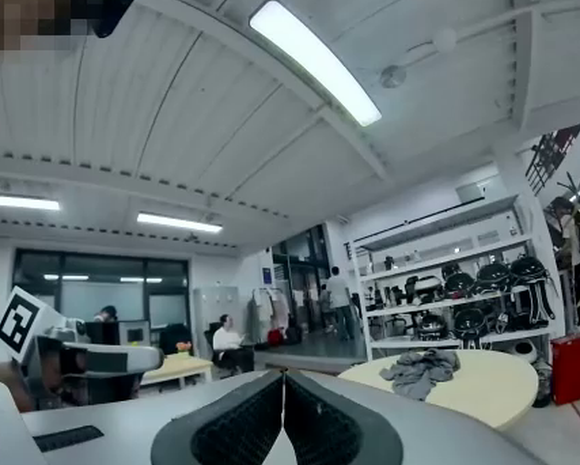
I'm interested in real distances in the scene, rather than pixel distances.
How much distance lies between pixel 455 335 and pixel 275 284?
470.9 centimetres

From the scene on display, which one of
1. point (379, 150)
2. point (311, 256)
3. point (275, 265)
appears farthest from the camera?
point (311, 256)

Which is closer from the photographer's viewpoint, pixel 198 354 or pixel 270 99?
pixel 270 99

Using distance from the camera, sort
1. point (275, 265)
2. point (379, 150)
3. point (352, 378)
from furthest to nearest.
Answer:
point (275, 265)
point (379, 150)
point (352, 378)

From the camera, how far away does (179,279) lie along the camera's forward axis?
13.406 feet

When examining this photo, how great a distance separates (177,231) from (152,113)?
2.623 m

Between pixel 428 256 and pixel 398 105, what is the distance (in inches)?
251.30

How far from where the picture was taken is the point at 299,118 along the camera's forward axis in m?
1.922

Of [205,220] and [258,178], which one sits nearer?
[258,178]

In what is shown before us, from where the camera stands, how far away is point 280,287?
588.4cm

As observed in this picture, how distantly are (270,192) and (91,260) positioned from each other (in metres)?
3.769

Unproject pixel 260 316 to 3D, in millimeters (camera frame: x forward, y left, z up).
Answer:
(4573, 714, -1985)

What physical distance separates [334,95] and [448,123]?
1669 millimetres

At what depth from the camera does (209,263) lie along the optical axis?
4.450m

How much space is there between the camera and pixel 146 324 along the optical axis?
1.807 m

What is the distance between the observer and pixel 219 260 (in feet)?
15.273

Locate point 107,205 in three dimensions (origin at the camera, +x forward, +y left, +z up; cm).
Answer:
(244.8, 265.8, 50.4)

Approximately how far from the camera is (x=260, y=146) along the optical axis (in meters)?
2.178

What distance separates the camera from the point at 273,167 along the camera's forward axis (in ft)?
8.338

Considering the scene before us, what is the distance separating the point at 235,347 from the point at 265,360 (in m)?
1.068

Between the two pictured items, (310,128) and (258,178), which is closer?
(310,128)

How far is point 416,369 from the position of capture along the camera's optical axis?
0.778m

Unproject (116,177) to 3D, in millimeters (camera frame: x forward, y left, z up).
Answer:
(1927, 1956, 712)
